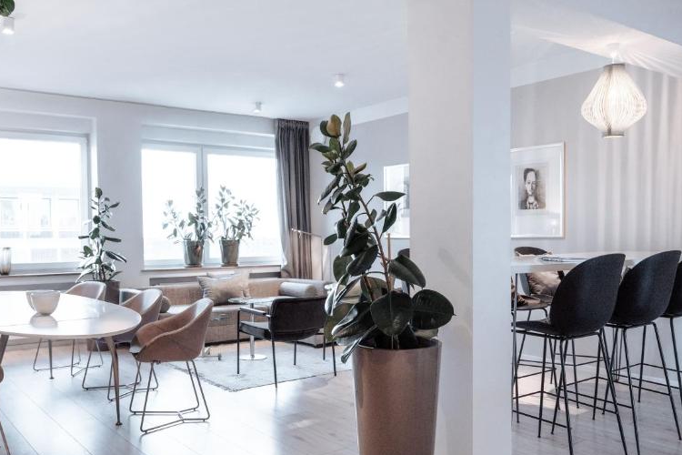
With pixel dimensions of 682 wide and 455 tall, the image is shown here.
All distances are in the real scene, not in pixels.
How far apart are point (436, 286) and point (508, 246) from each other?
0.37 m

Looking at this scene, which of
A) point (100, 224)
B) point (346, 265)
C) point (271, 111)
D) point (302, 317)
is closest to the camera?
point (346, 265)

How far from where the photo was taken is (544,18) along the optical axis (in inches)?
133

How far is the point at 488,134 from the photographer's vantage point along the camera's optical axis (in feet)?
8.94

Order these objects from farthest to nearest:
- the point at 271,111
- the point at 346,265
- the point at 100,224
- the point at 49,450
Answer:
the point at 271,111 → the point at 100,224 → the point at 49,450 → the point at 346,265

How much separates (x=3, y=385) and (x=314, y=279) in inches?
163

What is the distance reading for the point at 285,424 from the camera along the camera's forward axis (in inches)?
148

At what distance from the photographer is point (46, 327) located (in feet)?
10.2

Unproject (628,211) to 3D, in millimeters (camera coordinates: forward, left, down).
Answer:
(4926, -2215, -118)

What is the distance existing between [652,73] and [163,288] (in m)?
4.99

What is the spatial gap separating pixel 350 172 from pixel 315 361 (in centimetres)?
343

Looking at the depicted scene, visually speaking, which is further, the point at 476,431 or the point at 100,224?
the point at 100,224

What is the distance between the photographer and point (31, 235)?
651cm

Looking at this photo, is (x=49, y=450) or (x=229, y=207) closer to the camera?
(x=49, y=450)

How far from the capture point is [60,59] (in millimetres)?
5182

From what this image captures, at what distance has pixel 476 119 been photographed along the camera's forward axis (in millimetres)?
2667

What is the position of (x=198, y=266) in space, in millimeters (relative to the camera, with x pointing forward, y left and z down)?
(7405, 1741, 473)

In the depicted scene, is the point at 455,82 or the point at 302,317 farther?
the point at 302,317

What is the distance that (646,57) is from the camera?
4.28 m

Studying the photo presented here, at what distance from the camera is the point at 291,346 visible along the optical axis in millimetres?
6473

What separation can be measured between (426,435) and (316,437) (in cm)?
121

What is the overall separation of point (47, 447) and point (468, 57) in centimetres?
297

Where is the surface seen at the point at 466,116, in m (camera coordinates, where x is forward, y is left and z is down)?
(2.66, -0.52, -0.47)
